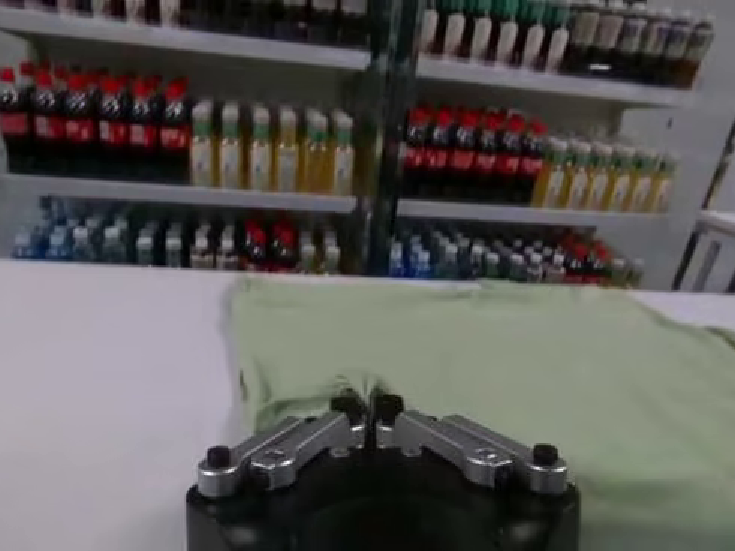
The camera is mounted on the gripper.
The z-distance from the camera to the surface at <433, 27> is 1.3 m.
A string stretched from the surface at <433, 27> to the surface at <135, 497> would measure 1.3 m.
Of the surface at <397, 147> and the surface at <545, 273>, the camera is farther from the surface at <545, 273>.
